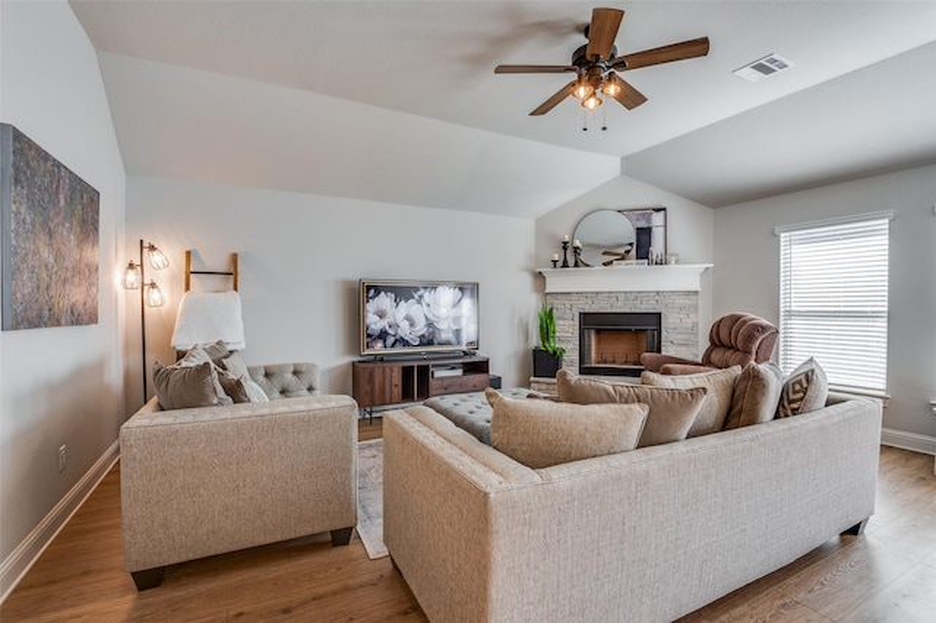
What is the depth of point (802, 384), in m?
2.004
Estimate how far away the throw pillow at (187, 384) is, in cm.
192.9
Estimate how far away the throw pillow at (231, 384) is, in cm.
211.9
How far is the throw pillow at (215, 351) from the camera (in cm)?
295.4
